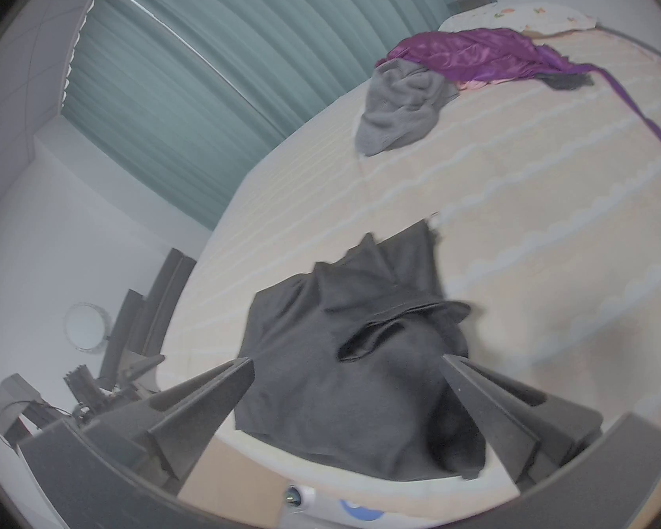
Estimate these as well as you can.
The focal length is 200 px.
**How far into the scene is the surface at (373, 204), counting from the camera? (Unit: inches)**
10.9

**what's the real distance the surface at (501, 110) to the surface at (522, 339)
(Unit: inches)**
12.7

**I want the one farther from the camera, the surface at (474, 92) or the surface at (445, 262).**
surface at (474, 92)

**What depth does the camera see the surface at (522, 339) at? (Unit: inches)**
4.0

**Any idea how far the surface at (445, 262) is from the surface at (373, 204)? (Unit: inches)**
5.6

